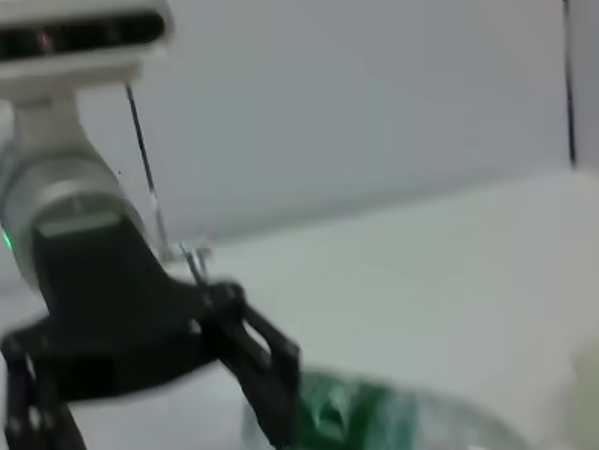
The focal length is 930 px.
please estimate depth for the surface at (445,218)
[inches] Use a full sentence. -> Along the camera's viewing axis, the surface at (445,218) is 33.2 inches out.
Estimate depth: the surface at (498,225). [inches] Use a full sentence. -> The camera's distance to the surface at (498,225) comes out to 31.7 inches.
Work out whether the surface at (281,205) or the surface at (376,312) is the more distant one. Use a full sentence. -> In terms of distance to the camera, between the surface at (281,205) and the surface at (376,312) the larger belongs to the surface at (281,205).
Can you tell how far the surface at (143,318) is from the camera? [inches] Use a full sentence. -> The camera is separated from the surface at (143,318) by 13.5 inches.
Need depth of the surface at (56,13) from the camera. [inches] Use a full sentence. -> The distance between the lens and the surface at (56,13) is 14.8 inches.
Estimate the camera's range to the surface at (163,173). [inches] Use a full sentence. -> The depth at the surface at (163,173) is 33.6 inches.
